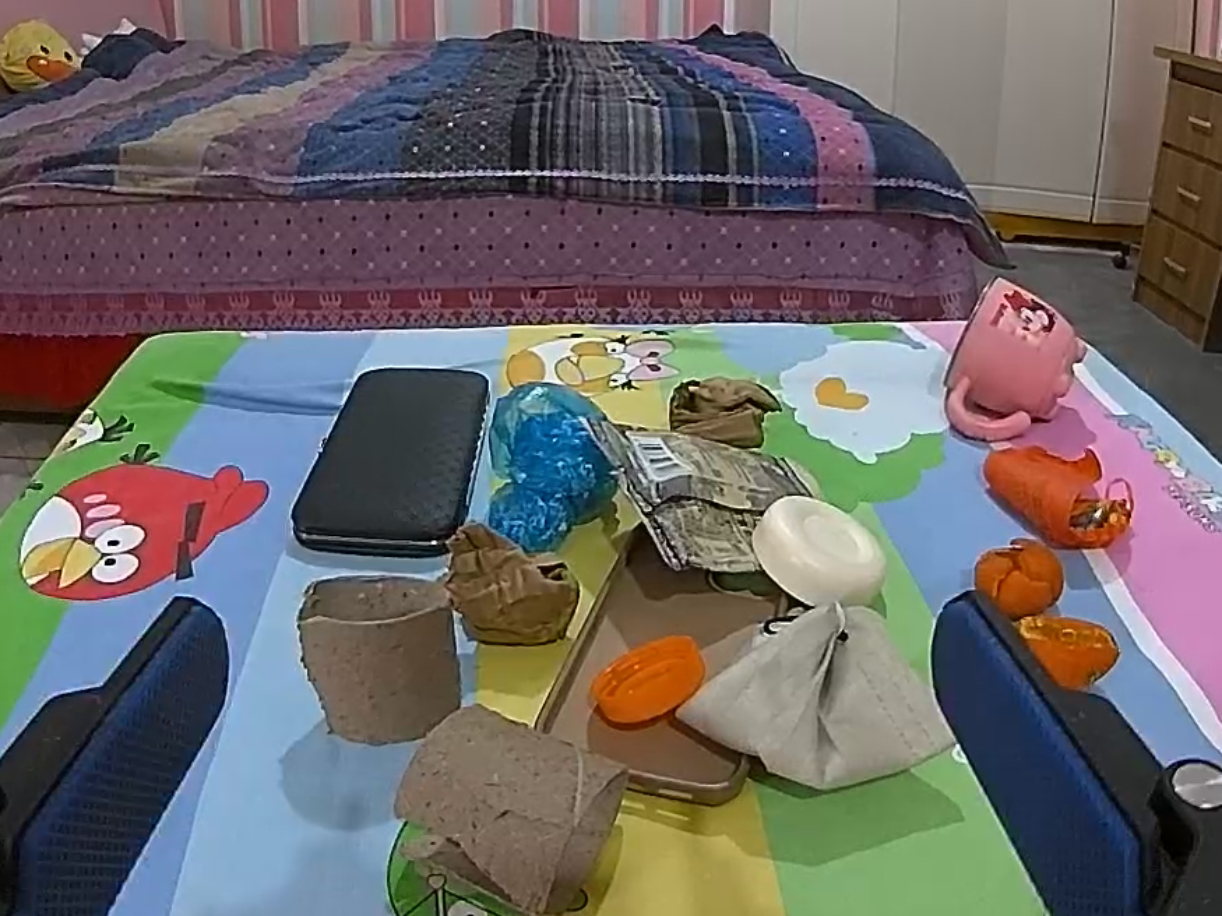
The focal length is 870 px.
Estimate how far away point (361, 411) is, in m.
0.467
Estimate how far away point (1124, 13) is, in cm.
228.9
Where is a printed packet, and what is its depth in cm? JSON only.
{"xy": [701, 496], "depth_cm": 36.3}
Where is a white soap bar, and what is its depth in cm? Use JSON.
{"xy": [820, 552], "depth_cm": 33.7}
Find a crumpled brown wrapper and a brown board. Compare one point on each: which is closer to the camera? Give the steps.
Crumpled brown wrapper: at (513, 587), depth ~ 32.1 cm
Brown board: at (652, 733), depth ~ 28.3 cm
Comparison: 28.3 < 32.1
Closer: brown board
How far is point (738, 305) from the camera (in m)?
1.251
